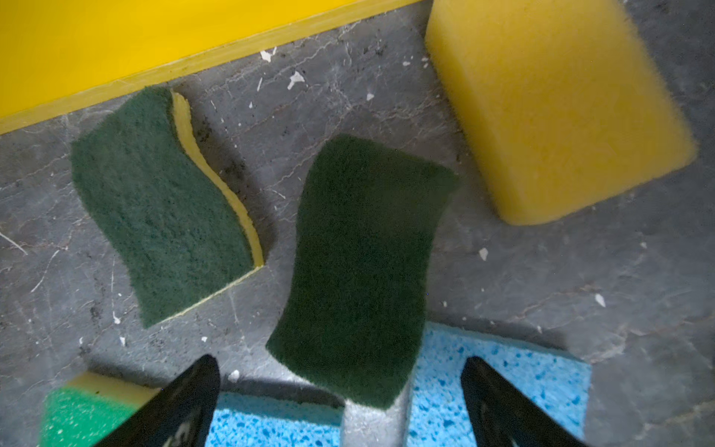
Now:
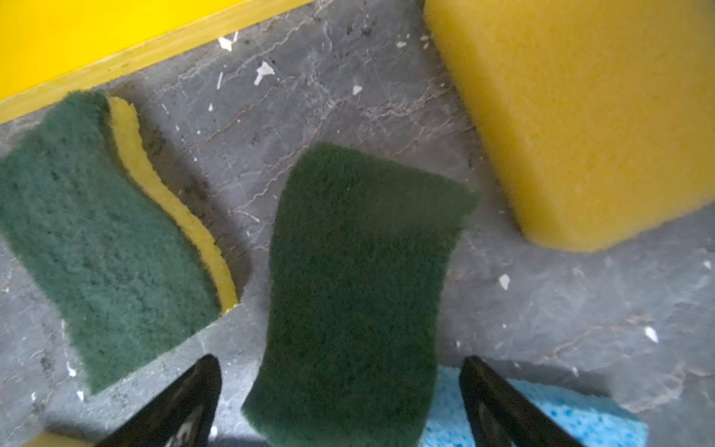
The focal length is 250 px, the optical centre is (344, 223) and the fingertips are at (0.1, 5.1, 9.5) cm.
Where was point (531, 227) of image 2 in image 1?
[503, 207]
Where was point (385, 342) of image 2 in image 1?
[386, 287]
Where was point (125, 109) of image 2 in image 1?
[182, 102]
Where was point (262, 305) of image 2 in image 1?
[284, 267]
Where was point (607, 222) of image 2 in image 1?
[556, 200]
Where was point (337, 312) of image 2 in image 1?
[349, 263]
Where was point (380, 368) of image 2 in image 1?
[380, 308]
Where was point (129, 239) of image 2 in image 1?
[185, 202]
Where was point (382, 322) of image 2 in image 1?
[384, 271]
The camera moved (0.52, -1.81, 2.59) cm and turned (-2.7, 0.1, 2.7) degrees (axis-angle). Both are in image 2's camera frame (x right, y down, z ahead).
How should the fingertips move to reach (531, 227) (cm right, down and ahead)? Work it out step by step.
In image 1: (503, 207)
Lens distortion: small
With the camera's turn undone = (503, 207) rotated by (2.7, -0.1, -2.7) degrees = (502, 188)
Disparity in y = 188 − 227 = -39 px
Pixels from centre = 188 − 223 = -35 px
Depth = (focal length × move down − pixels from centre × move ahead) ÷ disparity = (250 × (-1.81) − (-35) × 2.59) ÷ (-39) = (-452.5 − (-90.65)) ÷ (-39) = -361.85 ÷ (-39) = 9.3 cm
Right of the camera = (x − centre x) × depth ÷ focal length = (531 − 344) × 9.3 ÷ 250 = 7.0 cm
Down from the camera = (y − centre y) × depth ÷ focal length = (227 − 223) × 9.3 ÷ 250 = 0.1 cm
From the fingertips = (right, down, depth) − fingertips = (7.0, 0.1, 9.3) − (0.1, 5.1, 9.5) = (6.9, -5.0, -0.2) cm
Between the fingers? no
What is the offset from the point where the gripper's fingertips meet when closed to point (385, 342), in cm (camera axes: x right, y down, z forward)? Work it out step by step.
In image 1: (386, 287)
Lens distortion: small
With the camera's turn undone = (386, 287) rotated by (2.7, -0.1, -2.7) degrees = (388, 273)
Disparity in y = 273 − 342 = -69 px
Pixels from centre = 273 − 223 = 50 px
Depth = (focal length × move down − pixels from centre × move ahead) ÷ disparity = (250 × (-1.81) − 50 × 2.59) ÷ (-69) = (-452.5 − 129.5) ÷ (-69) = -582 ÷ (-69) = 8.4 cm
Right of the camera ≈ 1.4 cm
Down from the camera ≈ 3.7 cm
From the fingertips = (right, down, depth) − fingertips = (1.4, 3.7, 8.4) − (0.1, 5.1, 9.5) = (1.3, -1.4, -1.1) cm
Between the fingers? maybe
